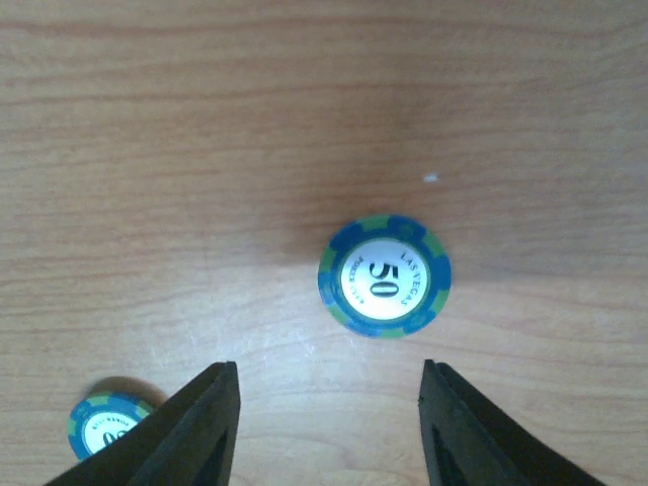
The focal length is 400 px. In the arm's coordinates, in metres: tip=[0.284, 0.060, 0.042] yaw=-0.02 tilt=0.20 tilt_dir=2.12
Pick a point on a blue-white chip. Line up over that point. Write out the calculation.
Blue-white chip: at (386, 273)
Where the gripper would land: (340, 319)
Error right in the image ~ 0.013 m
Error up in the image ~ 0.016 m
Image right, in the arm's axes = (cos(yaw), sin(yaw)) = (cos(-0.02), sin(-0.02)) = (1.000, -0.020)
Image up, in the arm's axes = (-sin(yaw), cos(yaw)) = (0.020, 1.000)
Move = error right * image right + error up * image up = 0.013 * (1.000, -0.020) + 0.016 * (0.020, 1.000) = (0.013, 0.016) m
New position = tip + move = (0.284, 0.060) + (0.013, 0.016) = (0.297, 0.076) m
Length of the move = sqrt(0.013**2 + 0.016**2) = 0.021 m
Lined up before the move (within 0.02 m)? 0.021 >= 0.02, so no
